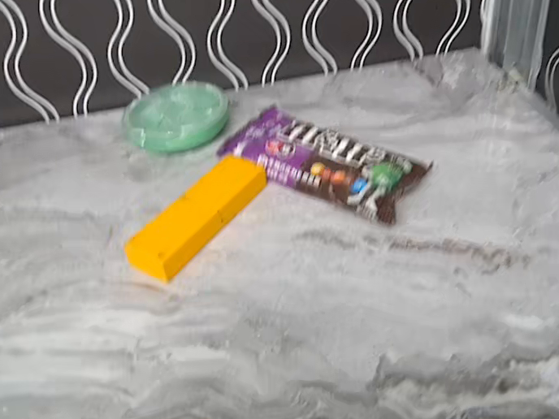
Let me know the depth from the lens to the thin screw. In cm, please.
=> This photo doesn't show any thin screw.
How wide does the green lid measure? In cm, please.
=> 7.4 centimetres
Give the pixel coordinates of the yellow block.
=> (x=198, y=219)
